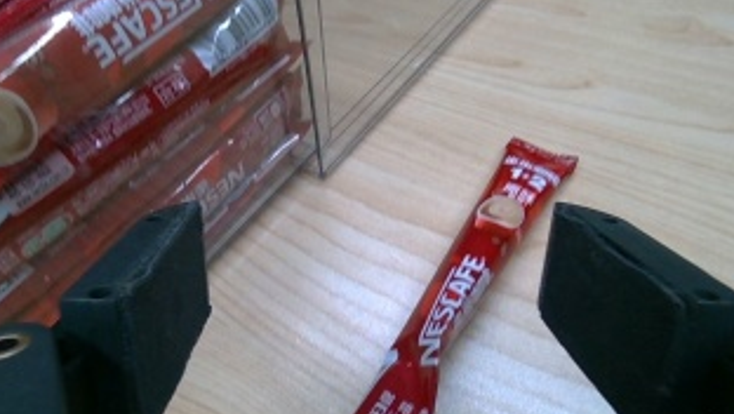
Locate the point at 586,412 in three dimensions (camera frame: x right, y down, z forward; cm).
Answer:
(6.0, 5.6, 14.2)

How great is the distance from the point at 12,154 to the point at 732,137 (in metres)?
0.246

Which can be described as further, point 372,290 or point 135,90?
point 372,290

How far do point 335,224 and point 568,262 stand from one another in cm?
10.4

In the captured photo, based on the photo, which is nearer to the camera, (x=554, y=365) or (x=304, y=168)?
(x=554, y=365)

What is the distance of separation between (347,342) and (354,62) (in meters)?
0.143

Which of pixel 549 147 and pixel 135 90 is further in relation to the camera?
pixel 549 147

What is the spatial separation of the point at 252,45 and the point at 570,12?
19.9 centimetres

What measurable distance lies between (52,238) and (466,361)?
0.383ft

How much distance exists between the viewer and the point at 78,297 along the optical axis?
0.065 meters

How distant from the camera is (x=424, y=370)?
135 mm

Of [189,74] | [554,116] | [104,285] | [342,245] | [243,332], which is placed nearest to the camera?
[104,285]

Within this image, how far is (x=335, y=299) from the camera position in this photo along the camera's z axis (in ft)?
0.548

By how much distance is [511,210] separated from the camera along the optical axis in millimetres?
174

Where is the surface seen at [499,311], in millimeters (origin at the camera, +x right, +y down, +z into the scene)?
(41, 33, 163)

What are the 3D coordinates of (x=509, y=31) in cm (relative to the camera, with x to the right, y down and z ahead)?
(7.2, -9.0, 26.9)

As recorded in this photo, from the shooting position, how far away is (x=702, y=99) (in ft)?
0.751

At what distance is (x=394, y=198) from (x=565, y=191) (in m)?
0.064

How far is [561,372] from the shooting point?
0.150 m

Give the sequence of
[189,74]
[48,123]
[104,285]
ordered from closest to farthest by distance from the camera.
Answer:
1. [104,285]
2. [48,123]
3. [189,74]

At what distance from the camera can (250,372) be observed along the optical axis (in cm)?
15.1

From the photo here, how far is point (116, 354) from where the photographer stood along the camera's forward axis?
65mm

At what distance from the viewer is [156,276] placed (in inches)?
2.98
